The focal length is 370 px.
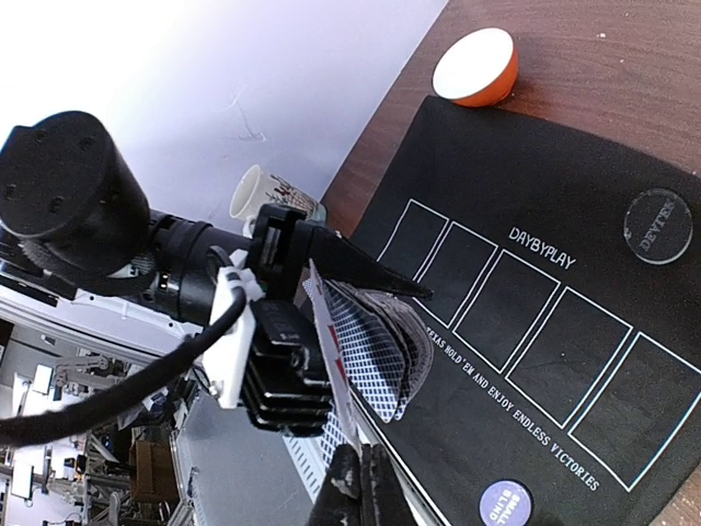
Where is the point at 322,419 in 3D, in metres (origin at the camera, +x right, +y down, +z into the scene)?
(-0.011, 0.050, 0.111)

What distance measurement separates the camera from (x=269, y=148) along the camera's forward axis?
0.642 metres

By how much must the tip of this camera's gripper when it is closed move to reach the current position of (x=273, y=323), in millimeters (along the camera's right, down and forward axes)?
(-29, -34, 27)

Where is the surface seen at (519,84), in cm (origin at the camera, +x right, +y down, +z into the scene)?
(20.2, -21.6, 39.3)

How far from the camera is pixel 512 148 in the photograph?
367 millimetres

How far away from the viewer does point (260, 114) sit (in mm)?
605

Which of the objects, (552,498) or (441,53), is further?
(441,53)

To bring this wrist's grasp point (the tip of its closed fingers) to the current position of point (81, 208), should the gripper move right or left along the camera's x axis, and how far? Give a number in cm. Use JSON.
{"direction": "left", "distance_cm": 9.8}

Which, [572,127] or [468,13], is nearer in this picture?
[572,127]

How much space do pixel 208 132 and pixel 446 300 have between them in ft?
1.581

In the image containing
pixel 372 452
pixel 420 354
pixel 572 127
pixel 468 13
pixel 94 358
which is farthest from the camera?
pixel 94 358

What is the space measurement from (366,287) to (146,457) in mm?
3119

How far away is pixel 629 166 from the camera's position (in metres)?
0.260

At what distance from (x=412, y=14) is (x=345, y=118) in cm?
26.0

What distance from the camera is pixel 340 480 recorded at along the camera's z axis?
0.235ft

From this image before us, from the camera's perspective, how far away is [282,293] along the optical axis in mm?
176

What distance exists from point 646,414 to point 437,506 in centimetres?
20.0

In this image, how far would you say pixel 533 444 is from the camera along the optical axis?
0.250 meters

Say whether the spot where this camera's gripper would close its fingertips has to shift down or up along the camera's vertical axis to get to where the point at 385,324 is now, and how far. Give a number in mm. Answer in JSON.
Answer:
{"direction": "up", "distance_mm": 28}

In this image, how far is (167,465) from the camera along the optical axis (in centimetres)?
240.1

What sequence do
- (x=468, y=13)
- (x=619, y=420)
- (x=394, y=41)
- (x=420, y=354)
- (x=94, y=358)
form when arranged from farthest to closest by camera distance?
1. (x=94, y=358)
2. (x=394, y=41)
3. (x=468, y=13)
4. (x=619, y=420)
5. (x=420, y=354)

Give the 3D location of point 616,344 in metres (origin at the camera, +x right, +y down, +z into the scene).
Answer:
(0.198, 0.064, 0.231)

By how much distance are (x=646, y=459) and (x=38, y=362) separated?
4.341 metres

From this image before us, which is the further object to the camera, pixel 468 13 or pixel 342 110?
pixel 342 110

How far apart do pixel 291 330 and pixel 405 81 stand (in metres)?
0.581

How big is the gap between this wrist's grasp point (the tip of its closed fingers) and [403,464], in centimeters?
28.8

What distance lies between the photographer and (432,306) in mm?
384
